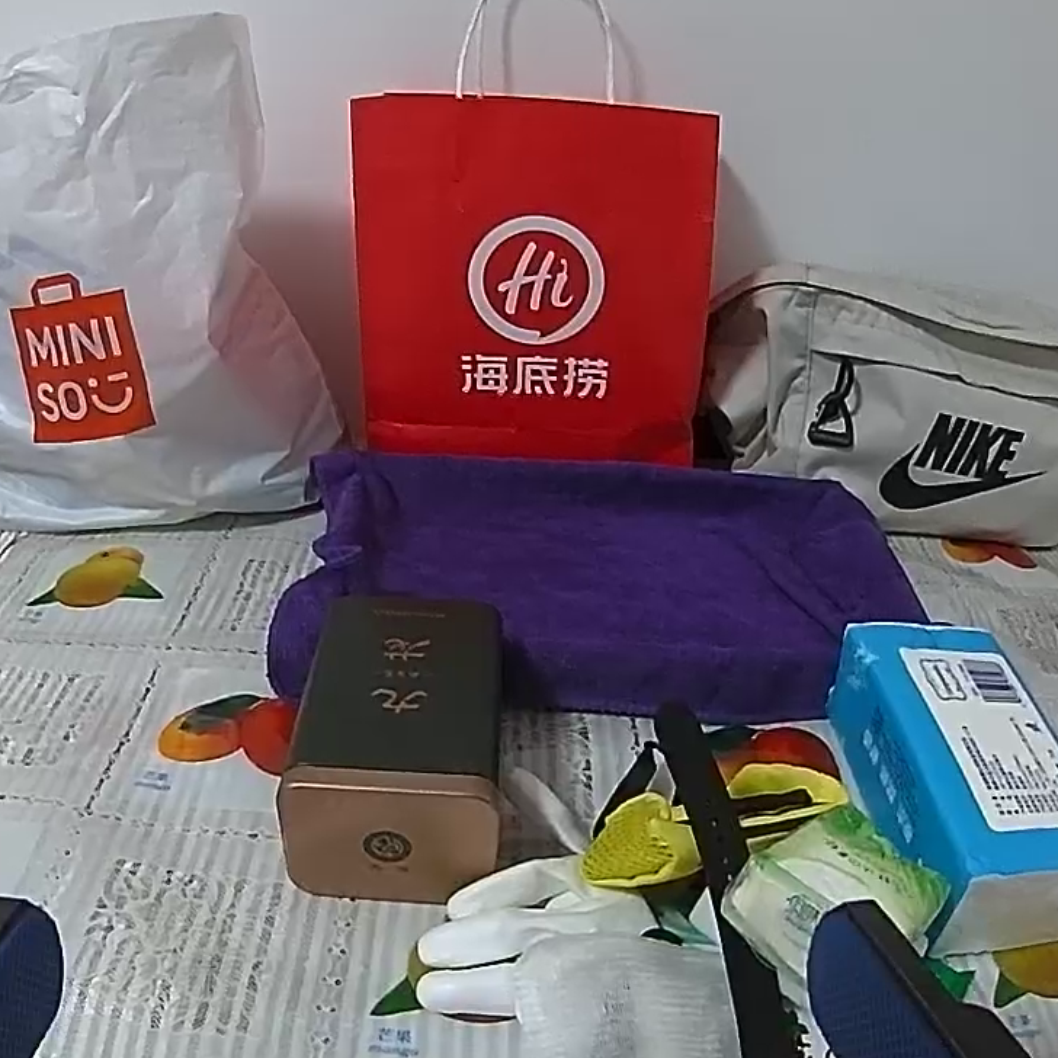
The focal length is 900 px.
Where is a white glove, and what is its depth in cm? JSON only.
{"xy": [526, 923], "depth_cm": 30.8}
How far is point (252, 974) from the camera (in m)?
0.313
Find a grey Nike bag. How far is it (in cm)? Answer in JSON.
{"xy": [933, 414], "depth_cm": 54.0}
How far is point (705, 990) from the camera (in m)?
0.294
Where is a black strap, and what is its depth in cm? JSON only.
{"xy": [723, 879], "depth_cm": 27.5}
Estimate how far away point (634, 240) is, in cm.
50.5
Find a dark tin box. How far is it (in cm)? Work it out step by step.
Position in the image: (396, 734)
Endpoints: (291, 745), (500, 756)
Size in the image = sqrt((500 - 291)^2 + (756 - 745)^2) = 209 px
Actual size ≈ 7.7 cm
Distance = focal length * actual size / size in the image = 900 * 7.7 / 209 = 33.2 cm
